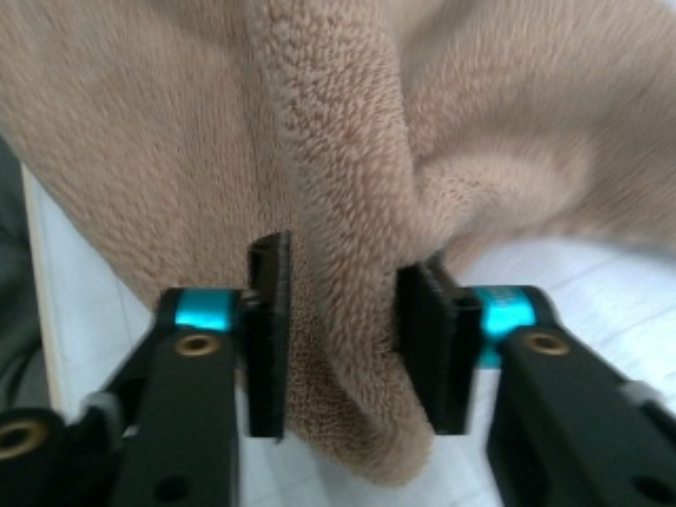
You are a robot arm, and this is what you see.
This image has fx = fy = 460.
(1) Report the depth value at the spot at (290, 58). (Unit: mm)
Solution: 94
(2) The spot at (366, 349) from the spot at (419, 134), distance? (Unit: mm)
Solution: 65
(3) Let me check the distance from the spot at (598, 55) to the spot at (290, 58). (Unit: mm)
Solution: 84
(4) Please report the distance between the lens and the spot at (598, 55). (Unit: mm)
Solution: 126
